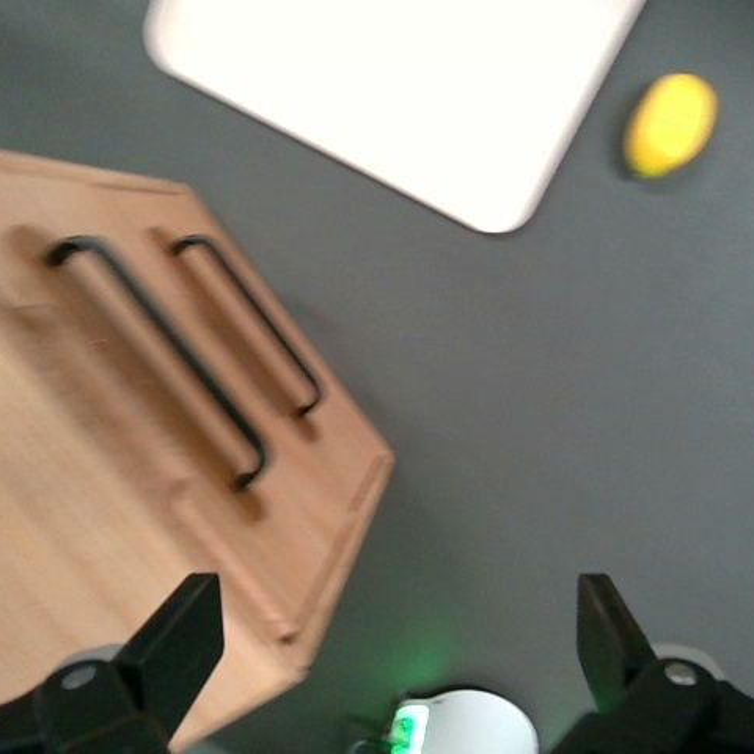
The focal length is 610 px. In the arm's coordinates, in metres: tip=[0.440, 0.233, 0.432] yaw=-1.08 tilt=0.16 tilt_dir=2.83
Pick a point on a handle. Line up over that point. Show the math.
Handle: at (66, 247)
Spot straight below the gripper: (475, 323)
Gap right in the image ≈ -0.204 m
Gap up in the image ≈ 0.084 m
Image right, in the arm's axes = (cos(yaw), sin(yaw)) = (cos(-1.08), sin(-1.08)) = (0.471, -0.882)
Image up, in the arm's axes = (-sin(yaw), cos(yaw)) = (0.882, 0.471)
Move = gap right * image right + gap up * image up = -0.204 * (0.471, -0.882) + 0.084 * (0.882, 0.471) = (-0.022, 0.219) m
New position = tip + move = (0.440, 0.233) + (-0.022, 0.219) = (0.418, 0.452) m
Distance to move = sqrt((-0.022)^2 + 0.219^2) = 0.220 m
Already lined up (within 0.02 m)? 0.220 >= 0.02, so no
